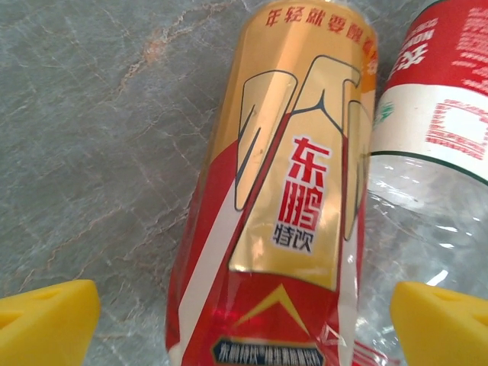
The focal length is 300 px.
[request] What advance is still needed to bring the fingertips level with the plastic bottle seen at (432, 141)?
[reply] About 4.7 centimeters
[request] Say whether the arm needs to shift left or right to align with the plastic bottle seen at (432, 141).
[reply] Right
